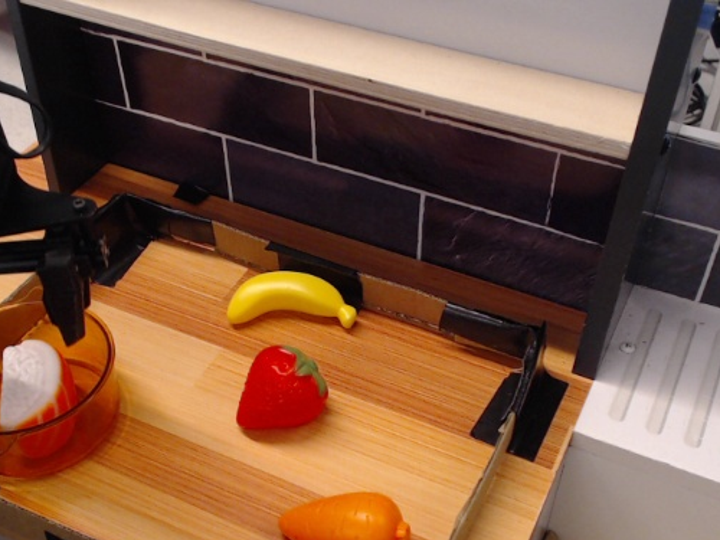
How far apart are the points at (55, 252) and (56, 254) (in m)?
0.001
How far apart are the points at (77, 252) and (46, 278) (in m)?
0.016
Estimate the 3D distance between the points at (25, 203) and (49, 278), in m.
0.031
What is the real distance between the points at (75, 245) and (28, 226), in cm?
2.3
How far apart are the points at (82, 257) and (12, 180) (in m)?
0.043
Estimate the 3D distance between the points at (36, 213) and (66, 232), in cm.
1.4
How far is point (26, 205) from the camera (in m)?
0.351
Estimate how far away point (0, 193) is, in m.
0.348
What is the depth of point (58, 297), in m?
0.364
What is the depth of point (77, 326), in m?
0.379
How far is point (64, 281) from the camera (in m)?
0.358
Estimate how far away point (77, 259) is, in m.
0.361
